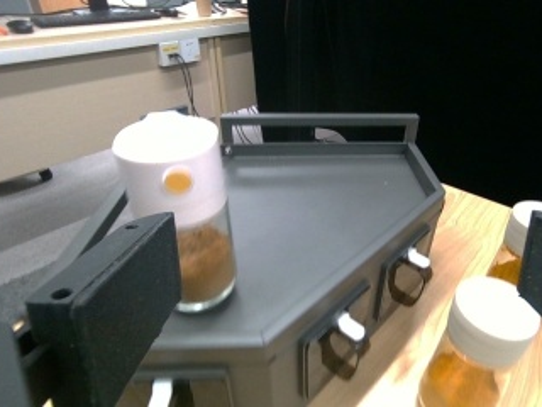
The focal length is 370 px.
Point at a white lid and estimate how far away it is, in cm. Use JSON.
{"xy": [493, 319], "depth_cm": 24.8}
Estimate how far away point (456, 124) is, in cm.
105.8
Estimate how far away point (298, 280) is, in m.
0.306
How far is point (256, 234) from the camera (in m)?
0.354
